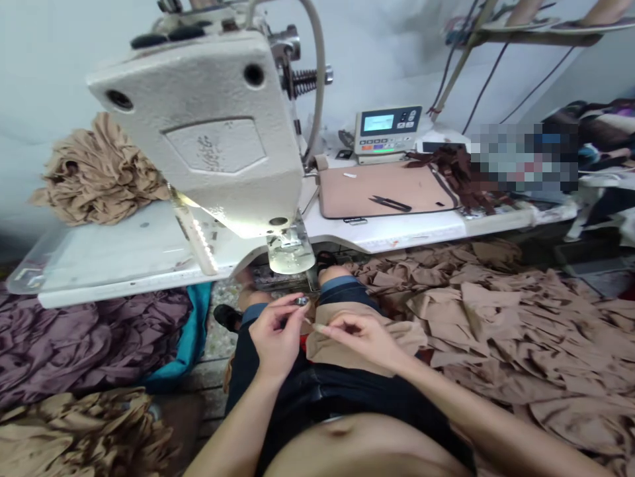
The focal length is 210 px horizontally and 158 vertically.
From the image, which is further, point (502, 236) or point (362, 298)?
point (502, 236)

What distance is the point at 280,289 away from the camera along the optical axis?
45.43 inches

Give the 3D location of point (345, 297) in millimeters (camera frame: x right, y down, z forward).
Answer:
(71, 200, 543)

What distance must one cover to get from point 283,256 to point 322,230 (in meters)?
0.201

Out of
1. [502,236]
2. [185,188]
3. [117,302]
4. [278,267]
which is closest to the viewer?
[185,188]

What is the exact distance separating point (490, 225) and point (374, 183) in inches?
10.98

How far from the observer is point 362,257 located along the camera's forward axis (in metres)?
1.305

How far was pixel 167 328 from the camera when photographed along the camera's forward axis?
1.030 metres

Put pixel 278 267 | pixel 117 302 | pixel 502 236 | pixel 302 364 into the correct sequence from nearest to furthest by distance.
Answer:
pixel 278 267
pixel 302 364
pixel 117 302
pixel 502 236

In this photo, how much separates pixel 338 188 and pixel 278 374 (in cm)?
51.6

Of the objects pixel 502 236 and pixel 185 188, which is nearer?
pixel 185 188

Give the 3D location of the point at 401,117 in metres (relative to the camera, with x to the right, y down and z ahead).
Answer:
(0.208, -0.400, 0.543)

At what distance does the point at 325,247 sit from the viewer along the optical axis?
124.0 cm

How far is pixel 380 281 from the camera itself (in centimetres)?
95.5

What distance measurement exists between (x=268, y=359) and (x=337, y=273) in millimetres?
325

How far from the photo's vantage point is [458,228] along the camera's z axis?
481mm

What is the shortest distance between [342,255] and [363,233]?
71.3 cm

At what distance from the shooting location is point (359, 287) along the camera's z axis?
1.785 ft

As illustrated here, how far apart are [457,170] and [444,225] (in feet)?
0.664

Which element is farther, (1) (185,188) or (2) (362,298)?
(2) (362,298)

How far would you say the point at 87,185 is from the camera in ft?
1.445

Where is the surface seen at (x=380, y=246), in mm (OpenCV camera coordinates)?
(136, 24, 470)

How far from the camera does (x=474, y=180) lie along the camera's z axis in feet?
1.804
